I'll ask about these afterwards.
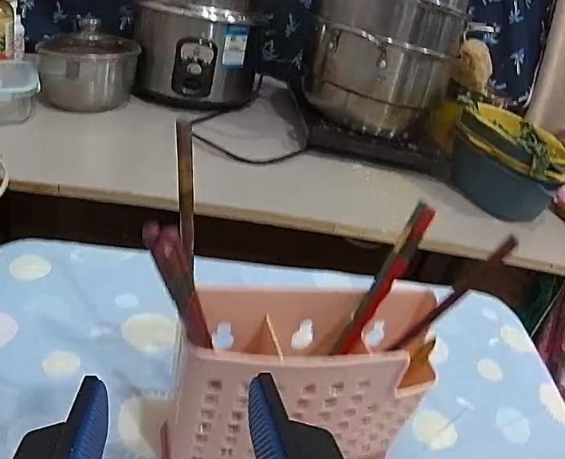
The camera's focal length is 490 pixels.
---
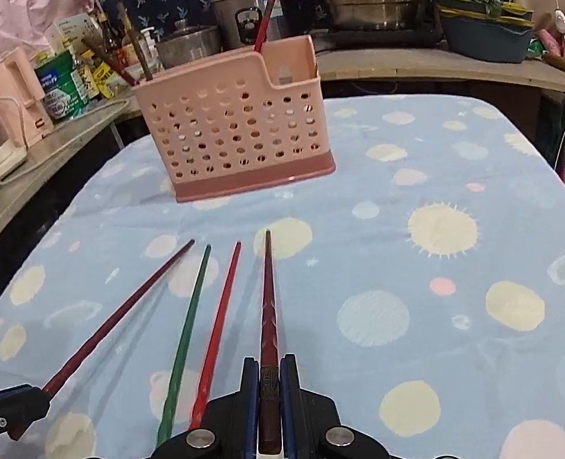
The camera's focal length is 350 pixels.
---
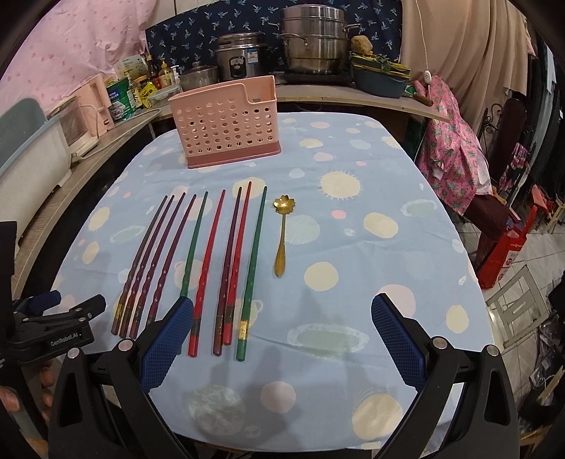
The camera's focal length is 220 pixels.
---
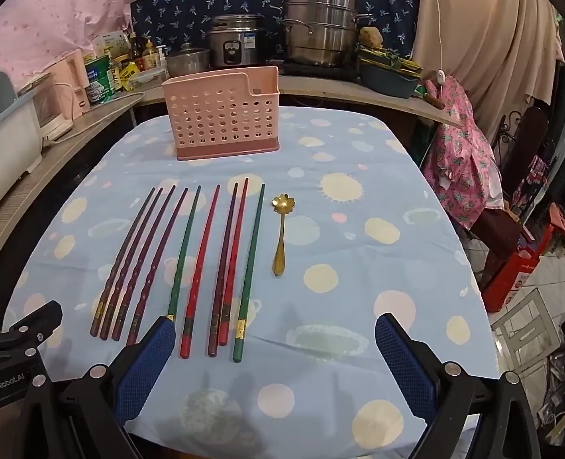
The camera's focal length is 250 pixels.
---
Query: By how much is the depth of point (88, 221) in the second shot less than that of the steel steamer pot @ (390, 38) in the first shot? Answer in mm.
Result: 312mm.
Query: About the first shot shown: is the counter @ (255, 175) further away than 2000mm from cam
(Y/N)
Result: N.
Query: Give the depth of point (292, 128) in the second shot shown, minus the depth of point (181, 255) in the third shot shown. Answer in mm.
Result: 100mm.
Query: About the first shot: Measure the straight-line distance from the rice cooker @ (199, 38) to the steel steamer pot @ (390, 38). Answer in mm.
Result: 322mm.
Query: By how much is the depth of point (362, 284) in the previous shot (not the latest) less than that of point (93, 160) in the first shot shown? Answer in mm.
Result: 430mm.
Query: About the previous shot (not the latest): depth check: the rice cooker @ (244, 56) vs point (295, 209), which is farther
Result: The rice cooker @ (244, 56).
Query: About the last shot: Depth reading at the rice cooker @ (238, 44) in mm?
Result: 758mm.
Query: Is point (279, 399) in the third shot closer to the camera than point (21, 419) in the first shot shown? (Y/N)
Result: Y.
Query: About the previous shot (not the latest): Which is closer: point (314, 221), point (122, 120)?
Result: Point (314, 221).
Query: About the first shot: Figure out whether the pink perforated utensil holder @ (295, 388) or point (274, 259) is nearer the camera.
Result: The pink perforated utensil holder @ (295, 388).
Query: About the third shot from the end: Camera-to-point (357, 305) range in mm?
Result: 239mm.
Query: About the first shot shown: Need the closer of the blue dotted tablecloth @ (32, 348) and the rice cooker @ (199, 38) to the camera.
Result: The blue dotted tablecloth.
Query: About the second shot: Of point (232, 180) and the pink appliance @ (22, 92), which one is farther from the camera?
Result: The pink appliance @ (22, 92).
